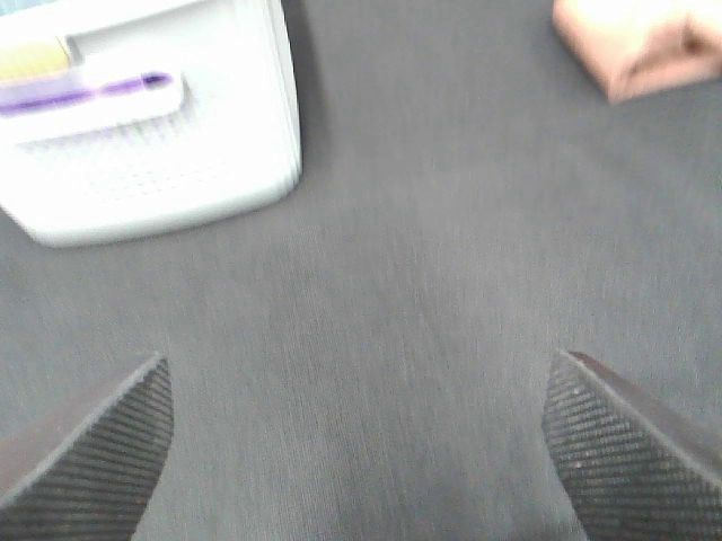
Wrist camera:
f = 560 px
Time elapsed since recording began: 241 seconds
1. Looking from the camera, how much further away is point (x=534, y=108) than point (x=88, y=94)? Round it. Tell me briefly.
by 7 in
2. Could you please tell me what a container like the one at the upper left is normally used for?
It is normally used for holding, storing or carrying items.
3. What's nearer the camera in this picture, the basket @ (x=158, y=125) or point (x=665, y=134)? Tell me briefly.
I'd say the basket @ (x=158, y=125).
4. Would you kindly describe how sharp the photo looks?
Soft and somewhat blurry
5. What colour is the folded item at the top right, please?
Peach or pinkish-orange
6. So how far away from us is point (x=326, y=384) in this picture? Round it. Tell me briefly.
Approximately 15 in.
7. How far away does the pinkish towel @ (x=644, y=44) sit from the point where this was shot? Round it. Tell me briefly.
I'd say 19 in.
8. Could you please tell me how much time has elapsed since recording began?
241 seconds have elapsed since recording began.
